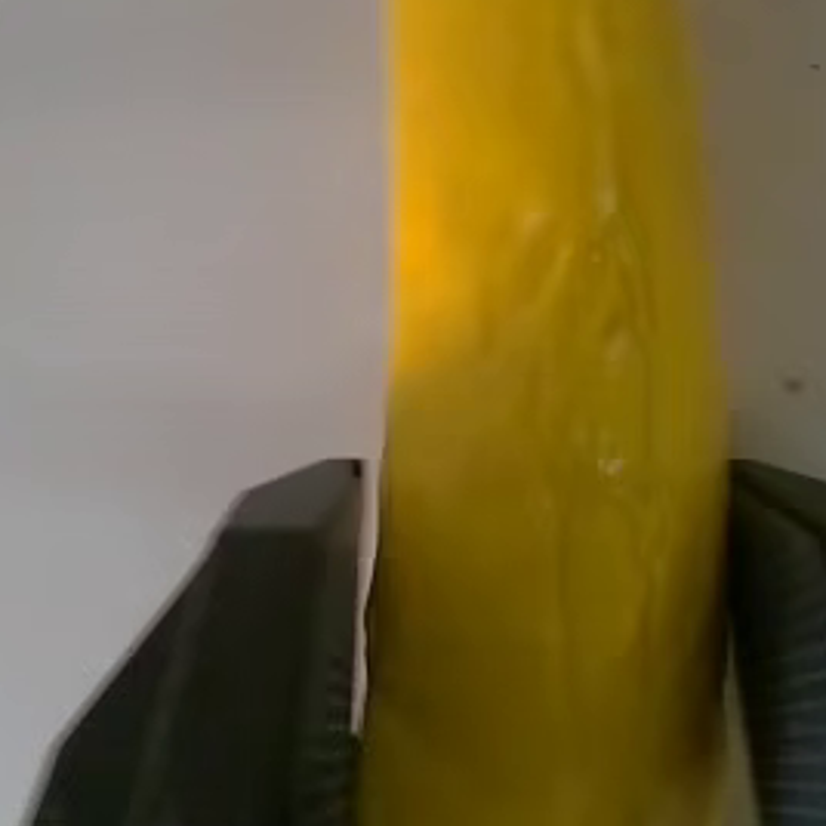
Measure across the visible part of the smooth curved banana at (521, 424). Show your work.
True span ≈ 2.5 cm
Edges: (386, 418), (725, 435)
Span in the image = sqrt((725 - 386)^2 + (435 - 418)^2) = 339 px
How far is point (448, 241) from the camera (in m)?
0.085
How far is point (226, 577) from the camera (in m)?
0.074
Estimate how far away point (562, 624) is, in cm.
8.0
